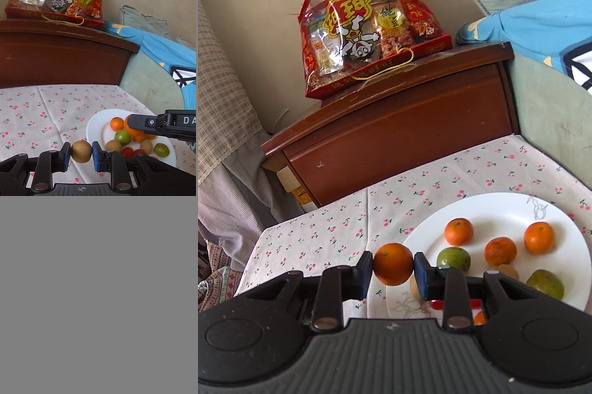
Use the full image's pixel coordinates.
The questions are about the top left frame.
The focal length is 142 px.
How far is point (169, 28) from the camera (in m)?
0.83
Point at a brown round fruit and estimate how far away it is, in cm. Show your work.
Location: (81, 151)
Opposite edges: (81, 139), (81, 163)
Size in the image = 163 - 139 = 24 px
Physical size ≈ 2.3 cm
Distance from the camera = focal length * physical size / size in the image = 142 * 2.3 / 24 = 13.6 cm
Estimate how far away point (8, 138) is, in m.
0.21
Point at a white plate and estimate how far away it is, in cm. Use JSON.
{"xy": [95, 124], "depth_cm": 27.7}
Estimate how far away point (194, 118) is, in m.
0.08
